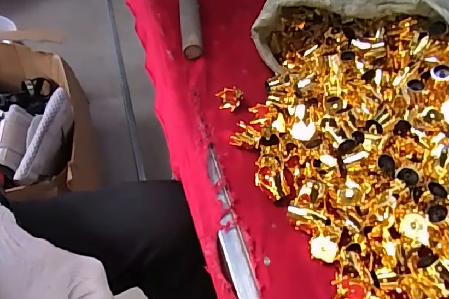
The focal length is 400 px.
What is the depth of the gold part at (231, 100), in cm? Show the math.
Edges: (215, 95), (243, 95)
Physical span: about 3.5 cm
Span in the image = 243 - 215 = 28 px
Distance from the camera = focal length * physical span / span in the image = 400 * 3.5 / 28 = 50.0 cm
